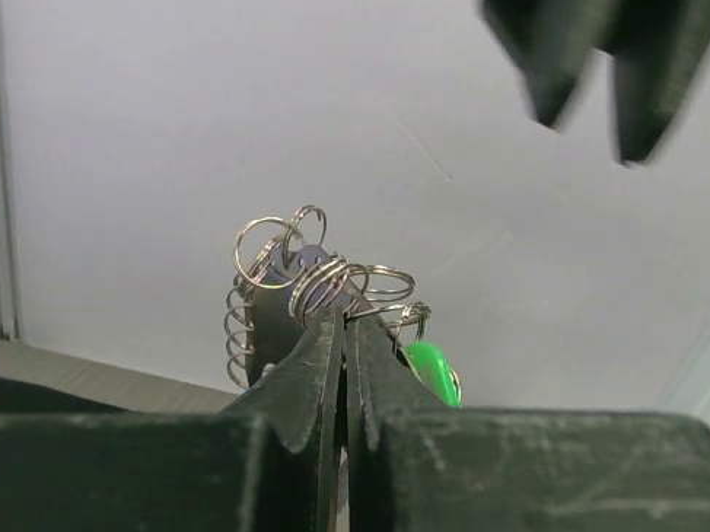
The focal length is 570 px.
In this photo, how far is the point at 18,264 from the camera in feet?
2.641

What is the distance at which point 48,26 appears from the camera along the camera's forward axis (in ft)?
2.260

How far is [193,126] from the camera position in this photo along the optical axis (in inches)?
27.49

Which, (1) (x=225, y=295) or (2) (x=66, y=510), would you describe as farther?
(1) (x=225, y=295)

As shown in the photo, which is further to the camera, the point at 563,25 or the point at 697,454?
the point at 563,25

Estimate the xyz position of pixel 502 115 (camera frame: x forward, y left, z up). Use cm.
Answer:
(63.4, -16.4, 16.7)

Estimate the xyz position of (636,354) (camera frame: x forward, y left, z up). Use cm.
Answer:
(69.7, -34.3, -10.8)

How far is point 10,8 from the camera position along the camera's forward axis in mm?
689

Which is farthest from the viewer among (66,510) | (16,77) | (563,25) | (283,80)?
(16,77)

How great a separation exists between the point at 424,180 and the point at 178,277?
13.89 inches

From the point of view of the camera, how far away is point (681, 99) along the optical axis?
0.116 m

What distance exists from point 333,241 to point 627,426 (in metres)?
0.682

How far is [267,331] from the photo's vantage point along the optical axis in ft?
0.549

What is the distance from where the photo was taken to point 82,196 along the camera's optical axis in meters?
0.754

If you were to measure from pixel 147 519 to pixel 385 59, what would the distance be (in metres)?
0.655

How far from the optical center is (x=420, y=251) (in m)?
0.700

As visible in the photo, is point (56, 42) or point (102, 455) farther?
point (56, 42)

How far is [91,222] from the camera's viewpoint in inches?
30.06

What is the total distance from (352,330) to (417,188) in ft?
1.854

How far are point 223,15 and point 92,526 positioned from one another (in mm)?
704

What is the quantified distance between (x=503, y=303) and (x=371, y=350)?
0.620m

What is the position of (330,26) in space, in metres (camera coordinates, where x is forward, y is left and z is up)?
(0.636, 0.028, 0.269)

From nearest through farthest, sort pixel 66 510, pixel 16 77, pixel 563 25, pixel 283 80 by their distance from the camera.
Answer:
pixel 66 510, pixel 563 25, pixel 283 80, pixel 16 77
